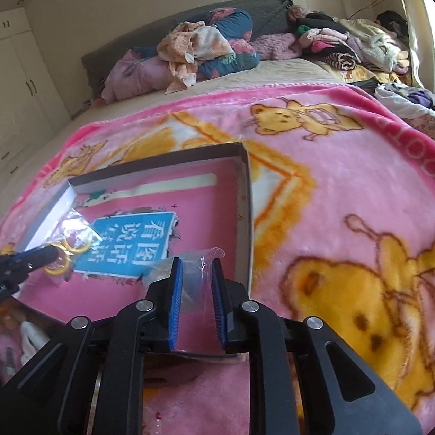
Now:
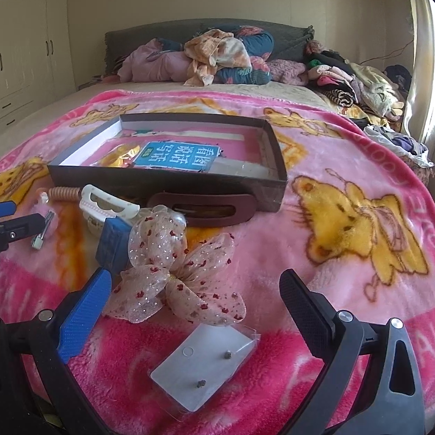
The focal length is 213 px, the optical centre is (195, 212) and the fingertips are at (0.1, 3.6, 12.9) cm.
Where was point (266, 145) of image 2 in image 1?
[245, 191]
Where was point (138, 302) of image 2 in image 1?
out of view
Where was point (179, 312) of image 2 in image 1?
out of view
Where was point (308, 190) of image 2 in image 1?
[309, 291]
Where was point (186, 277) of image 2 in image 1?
out of view
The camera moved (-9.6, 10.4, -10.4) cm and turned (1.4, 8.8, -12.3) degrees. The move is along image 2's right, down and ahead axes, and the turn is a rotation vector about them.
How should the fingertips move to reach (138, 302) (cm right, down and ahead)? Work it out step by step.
In image 1: out of view, so can't triangulate
Estimated depth ≈ 11.3 cm
Right of the camera ≈ -3.3 cm
Down from the camera ≈ 5.2 cm
From the fingertips = (right, down, depth) - fingertips = (-3.3, 5.2, 11.3) - (0.1, 3.6, 12.9) = (-3.4, 1.6, -1.6) cm
Between the fingers? maybe
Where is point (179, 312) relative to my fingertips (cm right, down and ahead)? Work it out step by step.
In image 1: out of view, so can't triangulate
Estimated depth ≈ 12.3 cm
Right of the camera ≈ -1.0 cm
Down from the camera ≈ 6.3 cm
From the fingertips = (right, down, depth) - fingertips = (-1.0, 6.3, 12.3) - (0.1, 3.6, 12.9) = (-1.1, 2.7, -0.6) cm
Between the fingers? no
